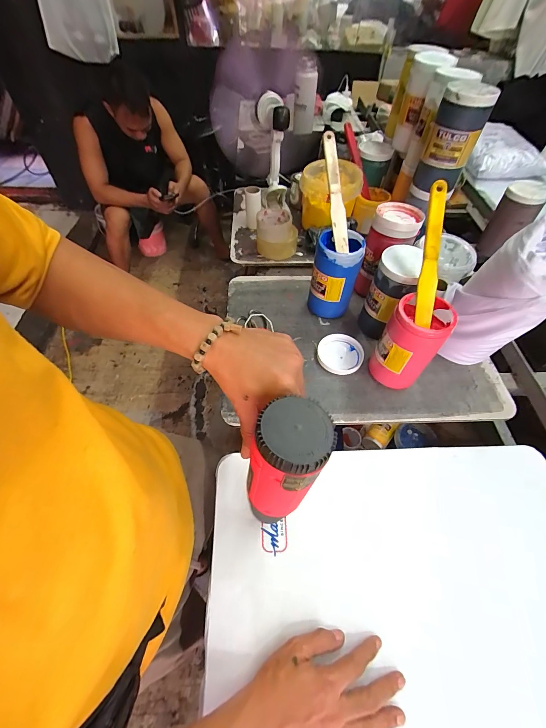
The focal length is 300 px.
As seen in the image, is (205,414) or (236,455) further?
(205,414)

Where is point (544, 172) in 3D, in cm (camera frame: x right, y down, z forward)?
(96.2, -67.7, 108.6)

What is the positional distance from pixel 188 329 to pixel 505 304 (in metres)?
0.494

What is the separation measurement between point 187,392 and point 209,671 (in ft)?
4.013

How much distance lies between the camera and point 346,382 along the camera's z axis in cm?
60.6

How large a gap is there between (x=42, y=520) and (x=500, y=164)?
1.531m

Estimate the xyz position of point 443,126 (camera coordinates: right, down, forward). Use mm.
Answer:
(344, -479, 619)

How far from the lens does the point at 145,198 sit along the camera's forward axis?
4.703ft

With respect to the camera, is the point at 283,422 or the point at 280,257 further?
the point at 280,257

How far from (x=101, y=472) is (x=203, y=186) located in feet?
5.987

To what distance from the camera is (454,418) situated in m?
0.567

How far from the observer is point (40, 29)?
1.379 metres

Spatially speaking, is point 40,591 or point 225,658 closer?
point 40,591

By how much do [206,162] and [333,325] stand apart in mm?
1935

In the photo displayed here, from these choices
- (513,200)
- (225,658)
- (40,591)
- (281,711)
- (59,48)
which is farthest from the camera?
(59,48)

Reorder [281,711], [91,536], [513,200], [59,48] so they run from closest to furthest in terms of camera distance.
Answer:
[91,536], [281,711], [513,200], [59,48]

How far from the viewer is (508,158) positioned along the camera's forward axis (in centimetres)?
107.9

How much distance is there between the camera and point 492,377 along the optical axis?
0.613 meters

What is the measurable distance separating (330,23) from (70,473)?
276.6cm

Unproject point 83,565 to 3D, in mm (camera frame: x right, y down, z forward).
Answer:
(-141, 150, 222)

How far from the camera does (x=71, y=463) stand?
0.232 m

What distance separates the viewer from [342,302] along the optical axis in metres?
0.676

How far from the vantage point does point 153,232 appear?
1910mm
